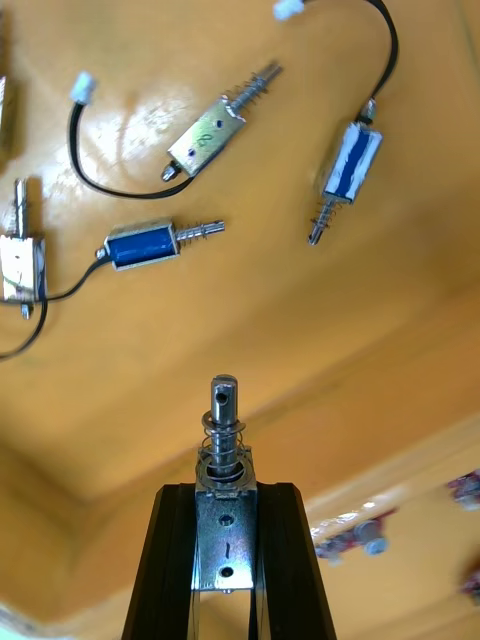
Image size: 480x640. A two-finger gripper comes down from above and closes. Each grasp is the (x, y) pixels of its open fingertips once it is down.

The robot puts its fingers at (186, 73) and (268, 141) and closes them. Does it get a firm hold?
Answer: Yes

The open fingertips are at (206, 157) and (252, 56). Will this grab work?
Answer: No

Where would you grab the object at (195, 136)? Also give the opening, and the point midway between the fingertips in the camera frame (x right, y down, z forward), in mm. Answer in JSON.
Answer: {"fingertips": [[180, 93], [246, 163]], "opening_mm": 37, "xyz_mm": [-6, -74, 160]}

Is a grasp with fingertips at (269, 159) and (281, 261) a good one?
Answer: No

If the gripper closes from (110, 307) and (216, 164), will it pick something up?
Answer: No

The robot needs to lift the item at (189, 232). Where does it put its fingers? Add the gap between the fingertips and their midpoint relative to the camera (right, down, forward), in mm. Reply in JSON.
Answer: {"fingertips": [[133, 194], [161, 283]], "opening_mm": 43, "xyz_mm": [-38, -32, 180]}

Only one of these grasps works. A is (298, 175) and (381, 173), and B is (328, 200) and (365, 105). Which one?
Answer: A

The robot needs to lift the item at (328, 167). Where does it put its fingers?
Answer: [[298, 161], [376, 188]]

